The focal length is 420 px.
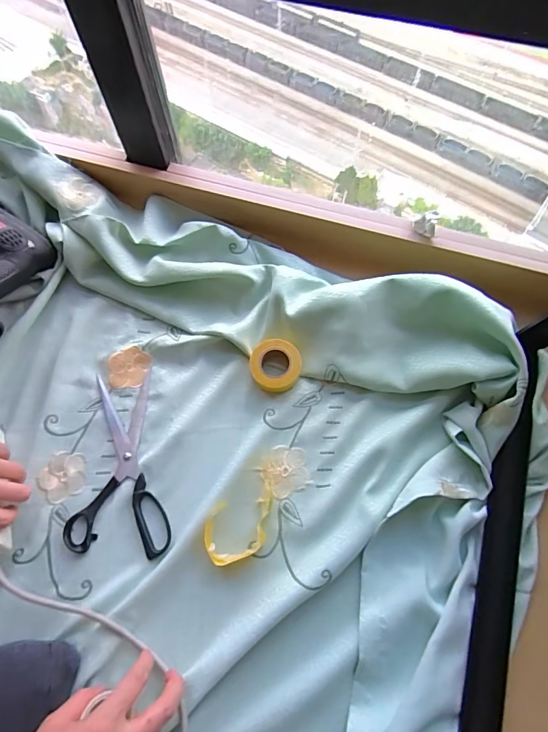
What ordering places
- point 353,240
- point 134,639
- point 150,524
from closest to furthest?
1. point 134,639
2. point 150,524
3. point 353,240

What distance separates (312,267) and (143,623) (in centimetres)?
49.0

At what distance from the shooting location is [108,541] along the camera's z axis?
49.7 cm

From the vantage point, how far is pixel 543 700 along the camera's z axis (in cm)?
43.9

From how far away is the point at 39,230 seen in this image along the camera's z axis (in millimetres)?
619

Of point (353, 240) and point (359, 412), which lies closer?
point (359, 412)

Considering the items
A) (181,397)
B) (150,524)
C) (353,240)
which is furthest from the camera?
(353,240)

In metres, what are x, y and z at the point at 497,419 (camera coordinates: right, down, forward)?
(0.270, 0.065, 0.511)

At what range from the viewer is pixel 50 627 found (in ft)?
1.498

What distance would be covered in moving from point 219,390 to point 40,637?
13.07 inches

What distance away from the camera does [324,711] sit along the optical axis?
1.411ft

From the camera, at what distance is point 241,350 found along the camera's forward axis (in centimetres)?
56.9

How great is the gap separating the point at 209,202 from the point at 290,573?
1.709 ft

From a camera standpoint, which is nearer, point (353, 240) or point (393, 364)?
point (393, 364)

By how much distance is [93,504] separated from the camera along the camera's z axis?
50.8cm

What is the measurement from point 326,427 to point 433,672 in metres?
0.272

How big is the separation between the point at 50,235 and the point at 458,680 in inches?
29.18

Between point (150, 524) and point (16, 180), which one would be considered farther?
point (16, 180)

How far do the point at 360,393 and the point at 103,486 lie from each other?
34.5 cm

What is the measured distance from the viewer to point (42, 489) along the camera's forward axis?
520 mm

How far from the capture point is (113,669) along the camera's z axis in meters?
0.448

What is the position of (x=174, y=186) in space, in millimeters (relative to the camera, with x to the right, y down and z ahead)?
(-148, -267, 628)

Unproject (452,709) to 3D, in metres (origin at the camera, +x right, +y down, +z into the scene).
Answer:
(0.176, 0.337, 0.416)
